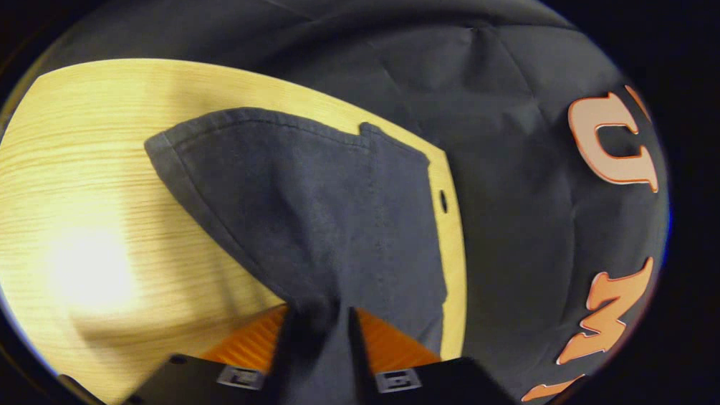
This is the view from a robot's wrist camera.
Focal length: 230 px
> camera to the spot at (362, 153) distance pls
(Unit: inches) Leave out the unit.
10.3
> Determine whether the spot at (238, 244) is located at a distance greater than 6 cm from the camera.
Yep
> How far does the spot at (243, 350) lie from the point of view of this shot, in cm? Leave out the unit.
7.1
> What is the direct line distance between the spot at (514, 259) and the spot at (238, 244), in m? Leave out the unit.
0.685
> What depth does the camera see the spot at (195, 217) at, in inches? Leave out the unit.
4.5
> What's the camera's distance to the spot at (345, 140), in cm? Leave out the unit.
23.9
